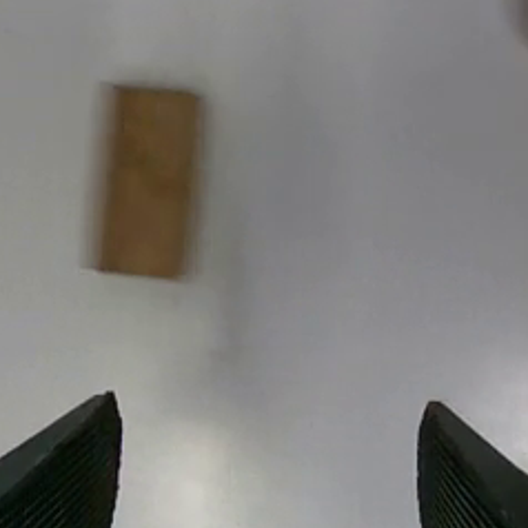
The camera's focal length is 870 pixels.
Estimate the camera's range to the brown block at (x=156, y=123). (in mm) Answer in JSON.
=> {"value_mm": 271}
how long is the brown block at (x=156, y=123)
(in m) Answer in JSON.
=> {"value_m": 0.059}
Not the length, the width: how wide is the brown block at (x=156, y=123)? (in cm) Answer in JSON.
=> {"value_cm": 2.8}
